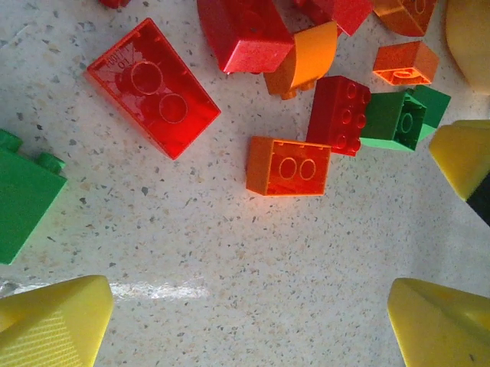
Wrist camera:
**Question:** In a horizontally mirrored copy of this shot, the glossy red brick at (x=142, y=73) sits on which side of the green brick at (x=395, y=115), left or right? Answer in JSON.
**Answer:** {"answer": "right"}

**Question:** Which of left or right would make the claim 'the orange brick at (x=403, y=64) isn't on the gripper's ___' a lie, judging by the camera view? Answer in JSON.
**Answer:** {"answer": "right"}

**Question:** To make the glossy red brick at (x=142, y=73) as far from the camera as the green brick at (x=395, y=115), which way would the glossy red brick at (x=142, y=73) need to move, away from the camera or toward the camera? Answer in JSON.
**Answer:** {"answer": "away from the camera"}

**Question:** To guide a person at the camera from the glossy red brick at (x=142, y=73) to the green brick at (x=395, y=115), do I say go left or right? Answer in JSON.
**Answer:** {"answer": "right"}

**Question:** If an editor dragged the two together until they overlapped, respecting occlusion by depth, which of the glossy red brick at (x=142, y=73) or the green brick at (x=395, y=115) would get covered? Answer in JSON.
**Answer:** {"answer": "the green brick"}

